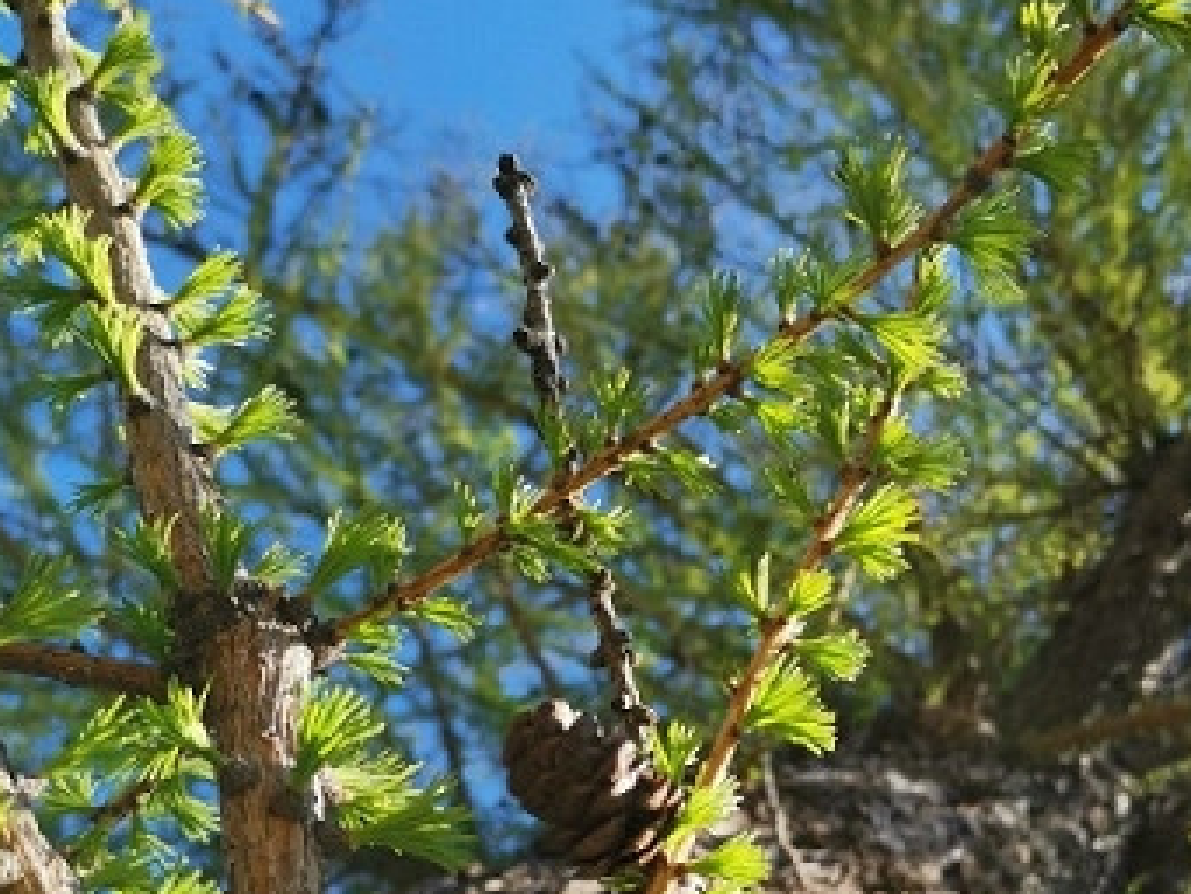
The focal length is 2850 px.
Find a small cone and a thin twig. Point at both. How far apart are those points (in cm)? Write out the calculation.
Small cone: at (588, 787), depth ≈ 42.1 cm
Thin twig: at (550, 406), depth ≈ 44.5 cm
Offset across the image ≈ 5.6 cm
Depth offset = 44.5 − 42.1 = 2.4 cm
Distance = √(offset across the image² + depth offset²) = √(5.6² + 2.4²) = 6.1 cm
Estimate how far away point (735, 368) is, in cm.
44.1
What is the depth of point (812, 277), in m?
0.438
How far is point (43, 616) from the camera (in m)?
0.423
